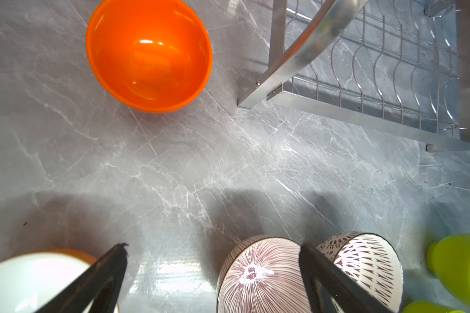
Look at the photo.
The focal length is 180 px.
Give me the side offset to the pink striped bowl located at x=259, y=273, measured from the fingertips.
5.5cm to the right
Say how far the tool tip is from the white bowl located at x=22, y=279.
17.9cm
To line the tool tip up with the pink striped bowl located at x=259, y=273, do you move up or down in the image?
Down
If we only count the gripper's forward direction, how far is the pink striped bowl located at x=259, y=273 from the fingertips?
6.8cm
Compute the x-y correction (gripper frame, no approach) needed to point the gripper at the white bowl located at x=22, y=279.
16.3cm to the left; 6.9cm down
